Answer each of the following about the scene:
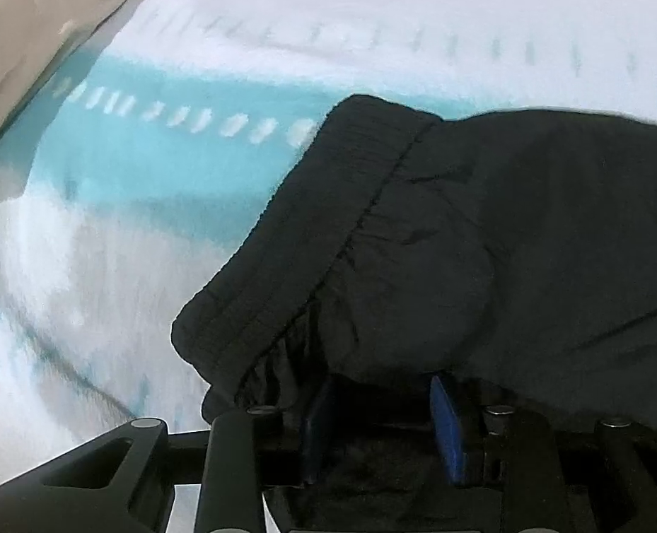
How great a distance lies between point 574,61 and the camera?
219 millimetres

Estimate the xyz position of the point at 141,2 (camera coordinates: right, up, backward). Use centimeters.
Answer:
(-13.9, 18.5, -31.9)

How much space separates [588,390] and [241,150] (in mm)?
180

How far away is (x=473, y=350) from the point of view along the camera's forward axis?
13.5 centimetres

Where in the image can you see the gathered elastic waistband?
[317, 233]

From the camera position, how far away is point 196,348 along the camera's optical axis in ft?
0.475

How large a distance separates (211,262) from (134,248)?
0.042 meters

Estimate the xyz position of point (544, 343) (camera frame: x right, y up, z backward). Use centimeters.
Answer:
(5.8, -2.1, -13.2)

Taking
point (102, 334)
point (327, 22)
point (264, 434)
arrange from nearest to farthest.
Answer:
point (264, 434) < point (102, 334) < point (327, 22)

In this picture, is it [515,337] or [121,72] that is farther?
[121,72]

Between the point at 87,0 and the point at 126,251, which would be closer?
the point at 126,251

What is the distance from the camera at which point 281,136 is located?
235 mm

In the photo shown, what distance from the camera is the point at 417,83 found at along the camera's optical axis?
0.234 meters

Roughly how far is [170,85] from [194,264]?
119 millimetres

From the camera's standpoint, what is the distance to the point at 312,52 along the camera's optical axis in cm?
25.7

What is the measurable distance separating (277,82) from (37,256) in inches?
6.00

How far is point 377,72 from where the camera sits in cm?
24.2

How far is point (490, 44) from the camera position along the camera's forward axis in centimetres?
23.5
